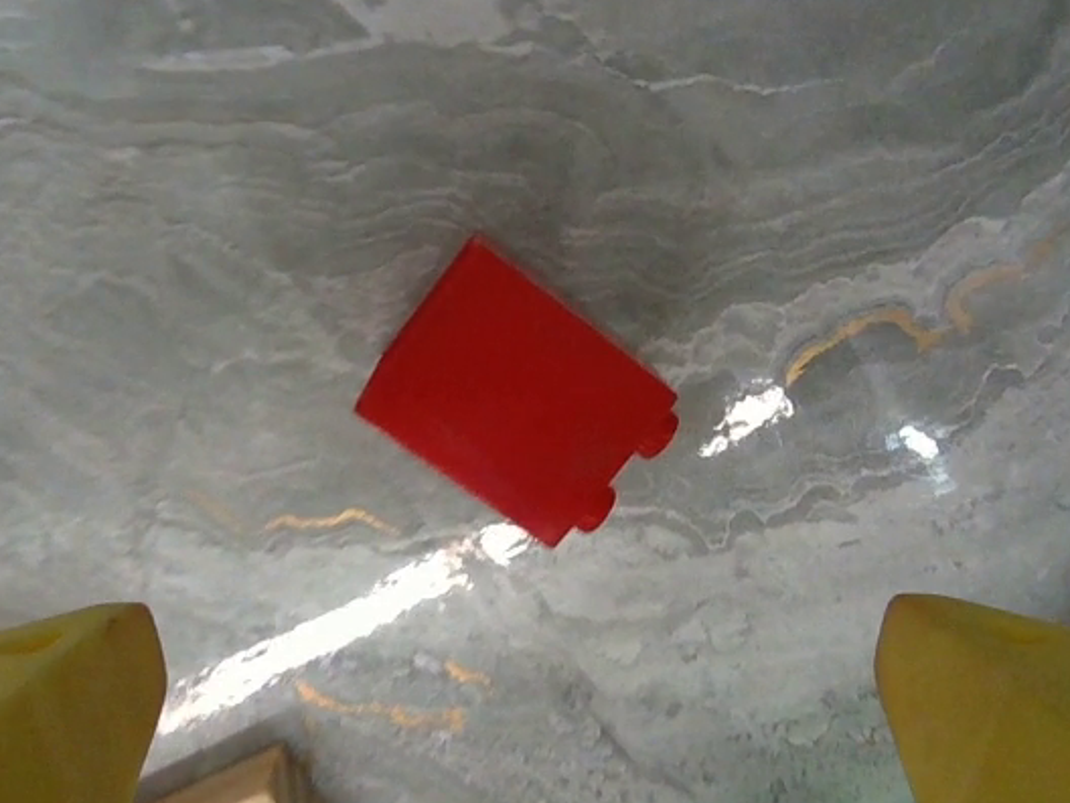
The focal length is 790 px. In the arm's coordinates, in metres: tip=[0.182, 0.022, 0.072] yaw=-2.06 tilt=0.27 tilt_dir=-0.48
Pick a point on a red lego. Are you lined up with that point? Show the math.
Red lego: at (499, 388)
Where the gripper would land: (520, 531)
Gap right in the image ≈ -0.003 m
Gap up in the image ≈ 0.022 m
Image right, in the arm's axes = (cos(yaw), sin(yaw)) = (cos(-2.06), sin(-2.06)) = (-0.470, -0.883)
Image up, in the arm's axes = (-sin(yaw), cos(yaw)) = (0.883, -0.470)
Move = gap right · image right + gap up · image up = -0.003 · (-0.470, -0.883) + 0.022 · (0.883, -0.470) = (0.021, -0.008) m
Target = tip + move = (0.182, 0.022) + (0.021, -0.008) = (0.203, 0.014) m
Length of the move = √(0.021² + (-0.008)²) = 0.022 m
Lined up (within 0.02 m)? 0.022 ≥ 0.02, so no
